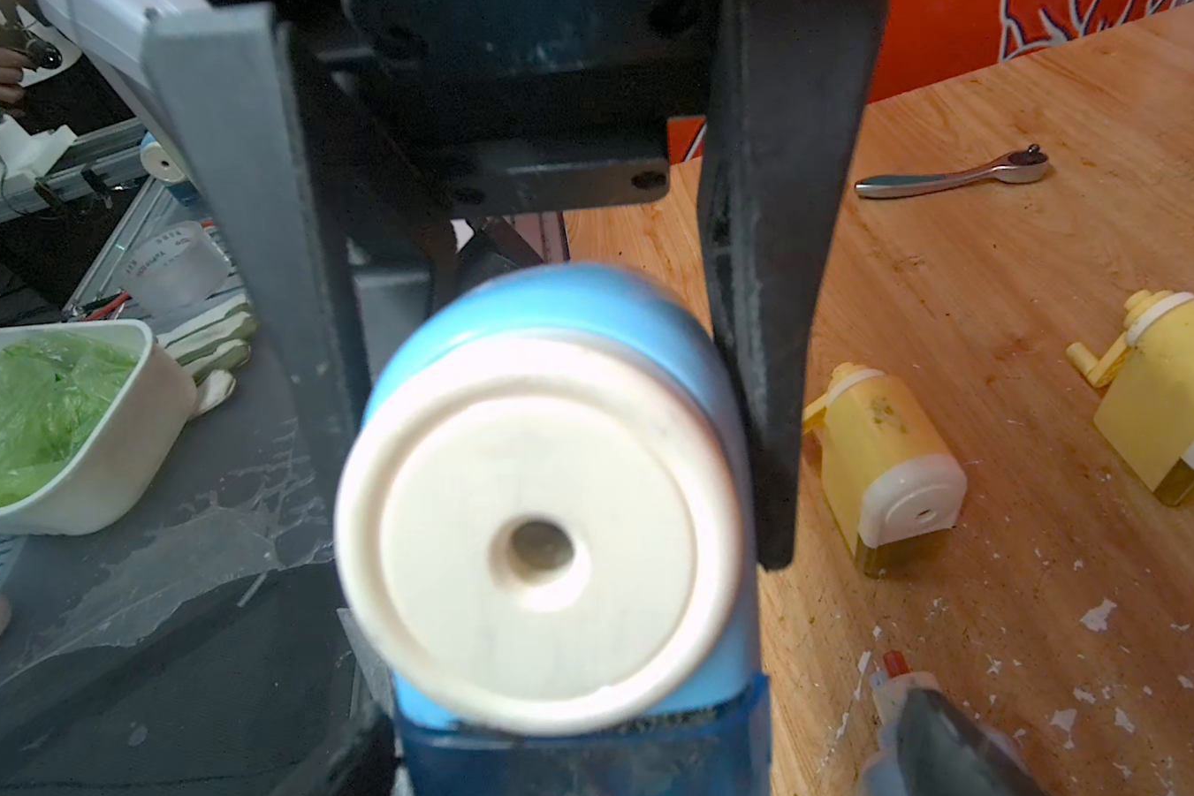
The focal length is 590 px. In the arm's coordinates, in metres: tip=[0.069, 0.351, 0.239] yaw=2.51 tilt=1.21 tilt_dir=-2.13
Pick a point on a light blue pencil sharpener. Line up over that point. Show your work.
Light blue pencil sharpener: at (544, 524)
Where the gripper would land: (651, 726)
Gap right in the image ≈ -0.005 m
Gap up in the image ≈ 0.011 m
Image right, in the arm's axes = (cos(yaw), sin(yaw)) = (cos(2.51), sin(2.51)) = (-0.807, 0.590)
Image up, in the arm's axes = (-sin(yaw), cos(yaw)) = (-0.590, -0.807)
Move = gap right × image right + gap up × image up = -0.005 × (-0.807, 0.590) + 0.011 × (-0.590, -0.807) = (-0.002, -0.012) m
Target = tip + move = (0.069, 0.351) + (-0.002, -0.012) = (0.067, 0.339) m
Length of the move = √((-0.002)² + (-0.012)²) = 0.012 m
Lined up before moving (within 0.02 m)? 0.012 < 0.02, so yes
